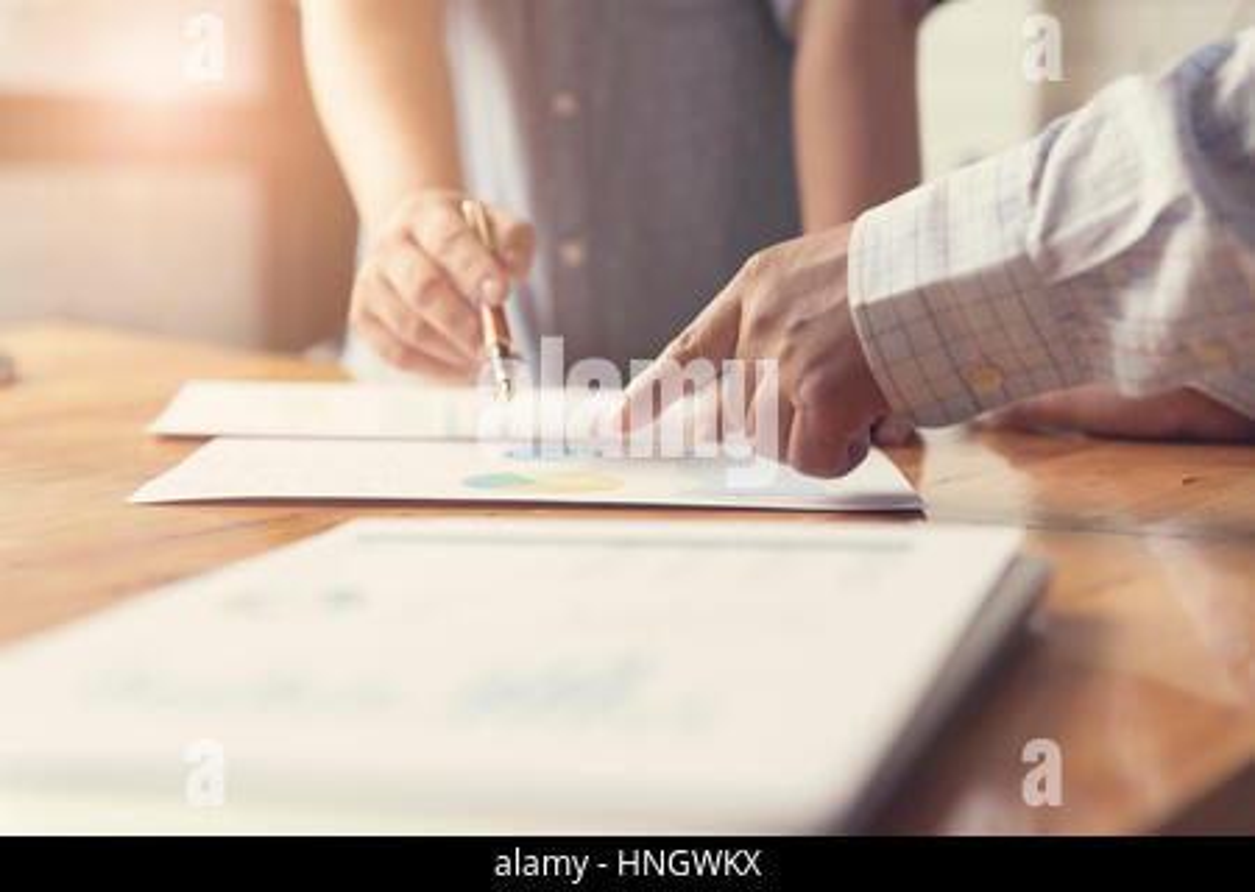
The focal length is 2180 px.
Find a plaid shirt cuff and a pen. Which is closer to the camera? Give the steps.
Plaid shirt cuff: at (957, 296), depth: about 80.6 cm
Pen: at (492, 313), depth: about 103.3 cm
Compare the depths: 80.6 < 103.3
Closer to the camera: plaid shirt cuff
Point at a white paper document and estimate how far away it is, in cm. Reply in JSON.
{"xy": [511, 478], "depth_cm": 86.2}
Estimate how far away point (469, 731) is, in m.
0.544
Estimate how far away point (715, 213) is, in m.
1.354
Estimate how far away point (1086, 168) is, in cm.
77.8
